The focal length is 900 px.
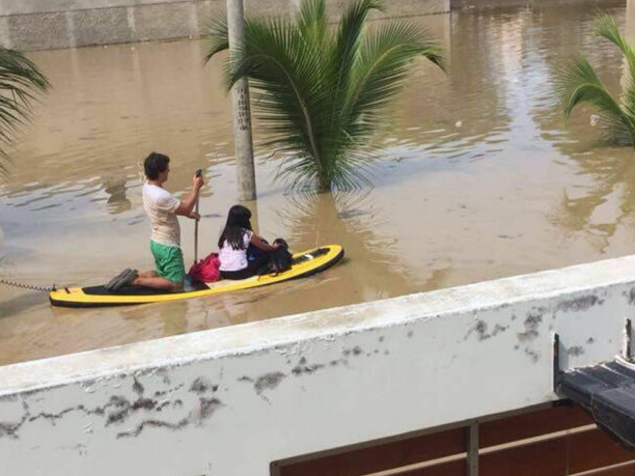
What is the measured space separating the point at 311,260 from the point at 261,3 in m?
25.6

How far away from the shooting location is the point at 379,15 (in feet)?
114

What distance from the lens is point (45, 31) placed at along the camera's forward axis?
29.4 m

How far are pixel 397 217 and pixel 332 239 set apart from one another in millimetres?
971

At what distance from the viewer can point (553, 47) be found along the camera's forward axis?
2438 cm

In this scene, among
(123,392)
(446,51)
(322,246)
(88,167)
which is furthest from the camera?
(446,51)

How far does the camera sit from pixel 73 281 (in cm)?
813

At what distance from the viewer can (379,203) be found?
33.5 ft

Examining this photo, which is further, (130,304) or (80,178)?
(80,178)

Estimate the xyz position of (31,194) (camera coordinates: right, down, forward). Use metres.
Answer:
(-3.85, -0.59, 11.90)

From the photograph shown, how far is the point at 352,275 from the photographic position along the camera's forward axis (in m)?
7.76

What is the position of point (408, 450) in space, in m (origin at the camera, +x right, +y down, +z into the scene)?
(0.40, 0.95, 4.06)

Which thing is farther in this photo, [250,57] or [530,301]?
[250,57]

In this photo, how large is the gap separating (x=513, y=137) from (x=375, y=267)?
246 inches

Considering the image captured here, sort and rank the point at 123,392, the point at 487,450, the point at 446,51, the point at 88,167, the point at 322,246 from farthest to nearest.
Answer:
the point at 446,51 > the point at 88,167 > the point at 322,246 > the point at 487,450 > the point at 123,392

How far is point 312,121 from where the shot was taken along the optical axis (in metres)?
10.0

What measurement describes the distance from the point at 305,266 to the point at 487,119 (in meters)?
8.29

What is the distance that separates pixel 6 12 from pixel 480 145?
21.0 metres

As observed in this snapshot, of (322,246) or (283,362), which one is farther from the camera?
(322,246)

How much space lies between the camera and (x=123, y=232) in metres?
9.65

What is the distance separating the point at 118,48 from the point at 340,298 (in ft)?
79.9

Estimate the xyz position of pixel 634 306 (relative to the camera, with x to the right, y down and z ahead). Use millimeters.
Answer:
(1374, 297, 4038)

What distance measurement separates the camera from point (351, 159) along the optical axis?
1136 centimetres
